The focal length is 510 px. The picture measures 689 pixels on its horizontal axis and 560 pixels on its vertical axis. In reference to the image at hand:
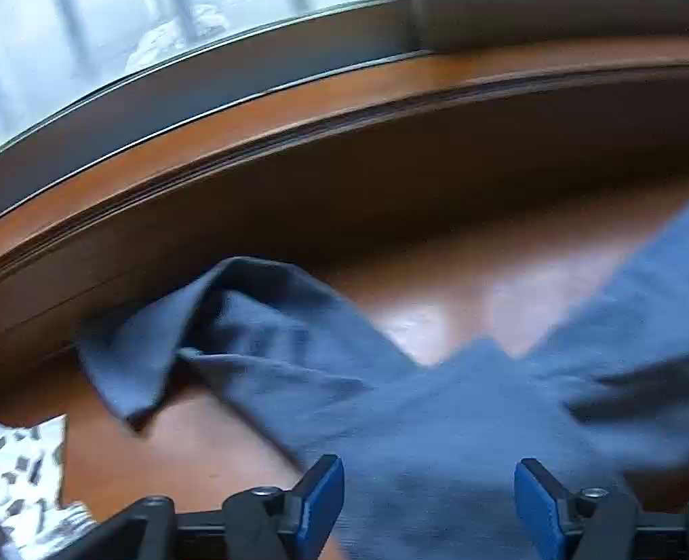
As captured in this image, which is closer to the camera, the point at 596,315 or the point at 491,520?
the point at 491,520

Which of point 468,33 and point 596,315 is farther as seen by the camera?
point 468,33

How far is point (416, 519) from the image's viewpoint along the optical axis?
0.633ft

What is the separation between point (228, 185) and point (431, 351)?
18.0 centimetres

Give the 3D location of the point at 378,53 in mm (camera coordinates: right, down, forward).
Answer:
(27, -220, 464)

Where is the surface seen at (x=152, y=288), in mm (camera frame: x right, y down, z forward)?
(-147, 3, 374)

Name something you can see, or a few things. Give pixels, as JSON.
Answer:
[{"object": "window sill", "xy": [348, 107]}]

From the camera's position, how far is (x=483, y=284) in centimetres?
31.2

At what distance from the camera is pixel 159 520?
85 millimetres

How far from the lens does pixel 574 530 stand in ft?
0.27

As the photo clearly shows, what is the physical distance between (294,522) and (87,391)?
0.30m

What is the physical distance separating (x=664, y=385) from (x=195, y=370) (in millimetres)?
267

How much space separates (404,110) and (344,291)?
13.1 cm

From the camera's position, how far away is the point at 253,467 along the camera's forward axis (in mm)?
254

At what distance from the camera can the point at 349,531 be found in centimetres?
20.1

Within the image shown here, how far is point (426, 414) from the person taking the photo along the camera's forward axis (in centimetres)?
22.5

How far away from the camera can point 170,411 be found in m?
0.30

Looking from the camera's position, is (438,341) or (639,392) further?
(438,341)
